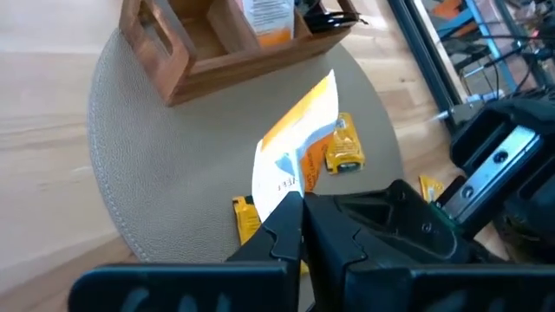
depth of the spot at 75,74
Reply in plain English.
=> I'd say 205 mm.
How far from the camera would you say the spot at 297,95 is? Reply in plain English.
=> 334 mm, roughly.
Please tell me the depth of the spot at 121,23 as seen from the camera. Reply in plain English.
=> 230 mm from the camera.
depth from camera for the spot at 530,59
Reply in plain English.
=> 1318 mm from the camera.
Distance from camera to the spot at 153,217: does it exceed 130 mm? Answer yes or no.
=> yes
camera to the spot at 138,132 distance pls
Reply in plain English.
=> Depth: 218 mm.
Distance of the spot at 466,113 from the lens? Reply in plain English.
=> Its depth is about 541 mm.
